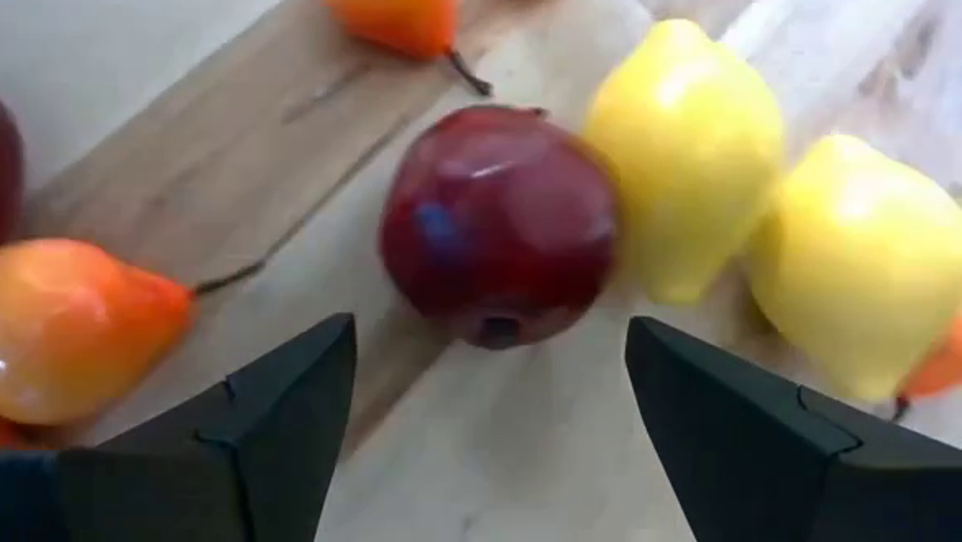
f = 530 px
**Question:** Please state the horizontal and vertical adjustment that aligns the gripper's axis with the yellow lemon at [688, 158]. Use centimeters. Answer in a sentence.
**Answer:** The alignment correction needed for the yellow lemon at [688, 158] in the gripper's frame is 4.1cm right and 3.6cm up.

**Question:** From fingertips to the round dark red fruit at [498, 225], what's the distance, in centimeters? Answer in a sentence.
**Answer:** The distance separating the round dark red fruit at [498, 225] from the fingertips is 2.9cm.

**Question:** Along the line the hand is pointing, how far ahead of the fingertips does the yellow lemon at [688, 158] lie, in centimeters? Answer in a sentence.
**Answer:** The yellow lemon at [688, 158] lies ahead of the gripper tips, along the gripper axis, by 1.2cm.

